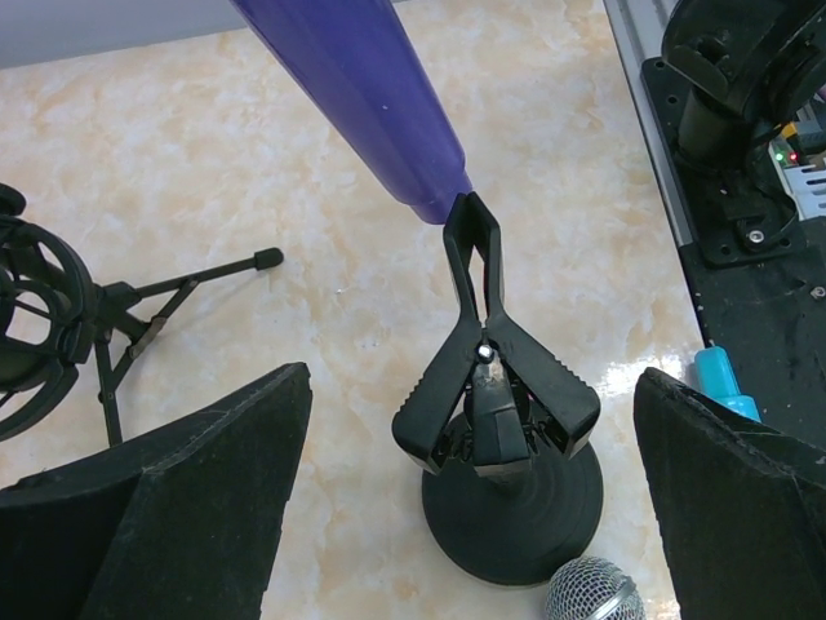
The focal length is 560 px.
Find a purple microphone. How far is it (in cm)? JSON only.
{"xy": [337, 41], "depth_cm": 13.4}
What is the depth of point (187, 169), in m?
0.486
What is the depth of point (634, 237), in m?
0.410
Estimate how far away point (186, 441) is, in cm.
9.2
